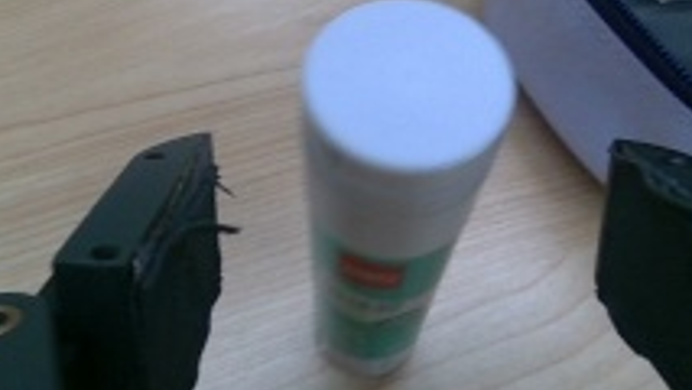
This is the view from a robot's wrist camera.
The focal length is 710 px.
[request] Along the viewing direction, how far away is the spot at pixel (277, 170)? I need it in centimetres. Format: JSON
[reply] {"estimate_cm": 18.6}
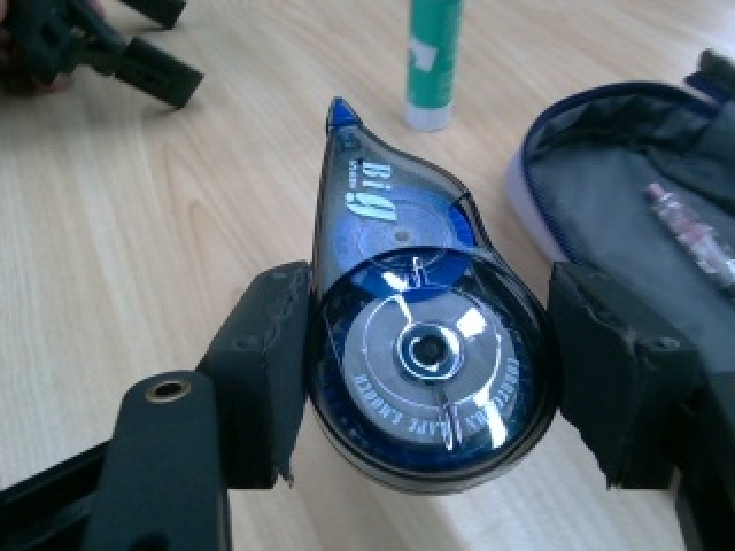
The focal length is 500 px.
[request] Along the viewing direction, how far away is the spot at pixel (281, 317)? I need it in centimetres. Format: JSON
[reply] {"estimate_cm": 8.1}
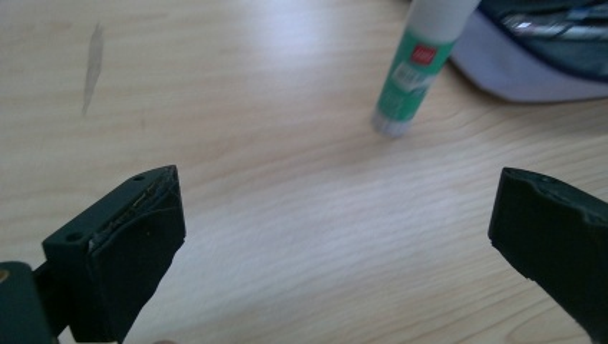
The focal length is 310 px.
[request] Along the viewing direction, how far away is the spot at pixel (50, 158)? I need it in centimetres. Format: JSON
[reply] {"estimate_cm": 17.5}
